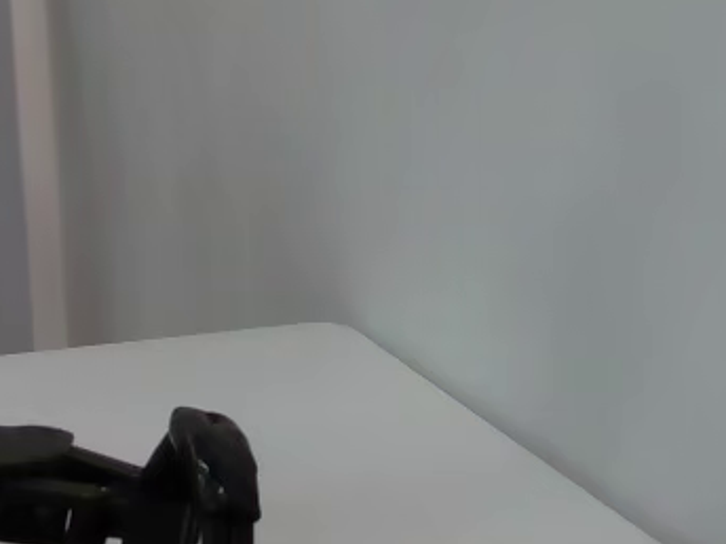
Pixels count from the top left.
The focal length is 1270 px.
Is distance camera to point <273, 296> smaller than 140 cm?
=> Yes.
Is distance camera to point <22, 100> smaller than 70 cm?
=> No.
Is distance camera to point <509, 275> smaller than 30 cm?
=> No.
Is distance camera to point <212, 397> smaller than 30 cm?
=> No.
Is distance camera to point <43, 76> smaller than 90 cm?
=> No.
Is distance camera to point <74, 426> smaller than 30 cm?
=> No.
